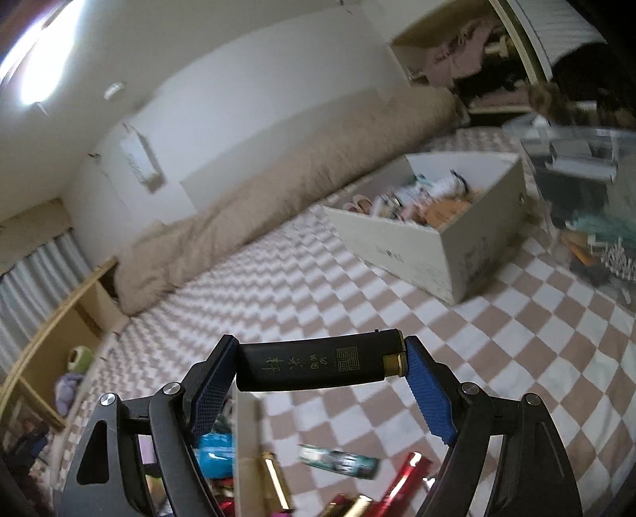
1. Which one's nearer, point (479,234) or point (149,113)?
point (479,234)
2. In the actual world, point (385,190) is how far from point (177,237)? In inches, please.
35.9 inches
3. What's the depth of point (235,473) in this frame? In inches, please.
6.9 inches
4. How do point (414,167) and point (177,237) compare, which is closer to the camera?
point (414,167)
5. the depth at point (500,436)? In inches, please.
5.2 inches
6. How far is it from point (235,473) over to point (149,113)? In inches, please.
58.6 inches
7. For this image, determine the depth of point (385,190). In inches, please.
20.6 inches
